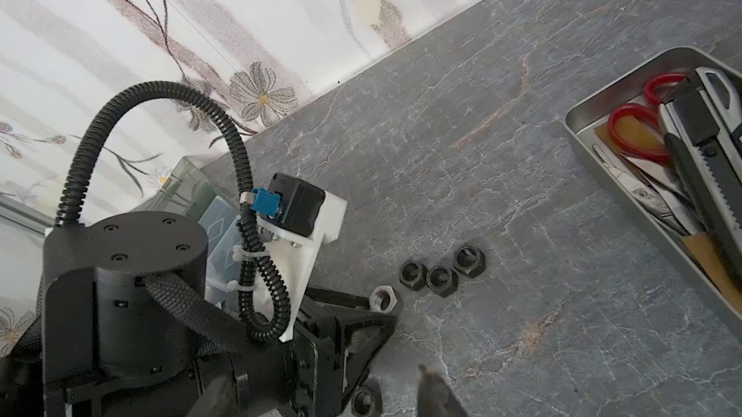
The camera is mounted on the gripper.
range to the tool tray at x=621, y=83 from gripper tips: 30.0cm
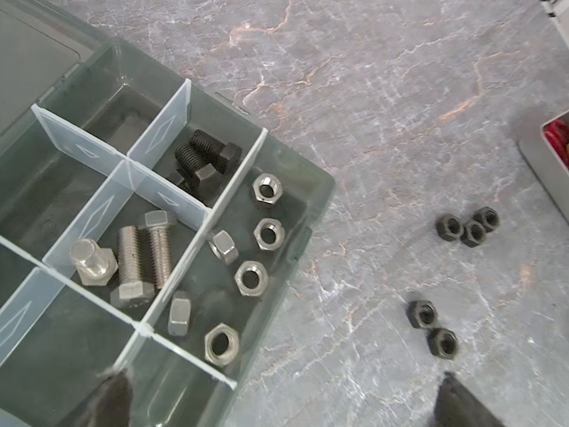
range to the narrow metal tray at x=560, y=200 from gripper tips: 41.7cm
